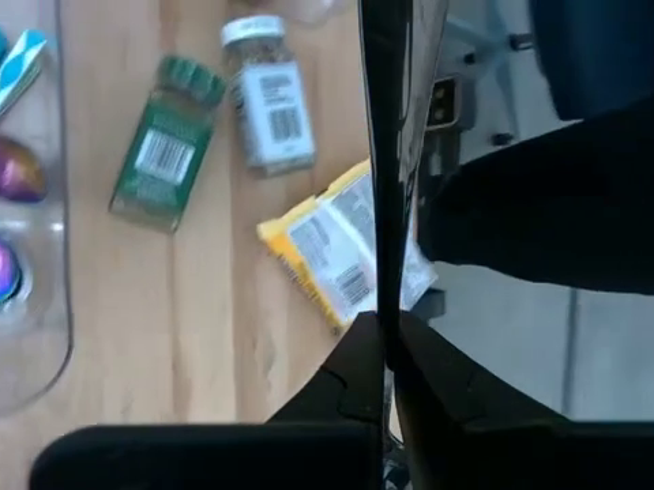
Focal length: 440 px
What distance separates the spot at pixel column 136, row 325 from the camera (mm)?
312 millimetres.
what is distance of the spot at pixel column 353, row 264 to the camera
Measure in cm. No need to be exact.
35 centimetres.
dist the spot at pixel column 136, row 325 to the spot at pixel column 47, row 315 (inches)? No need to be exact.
2 inches.
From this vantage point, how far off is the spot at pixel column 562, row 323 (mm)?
1946 millimetres.
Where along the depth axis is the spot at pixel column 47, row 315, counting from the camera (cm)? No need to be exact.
28 centimetres.
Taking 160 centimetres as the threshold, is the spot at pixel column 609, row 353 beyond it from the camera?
Yes.
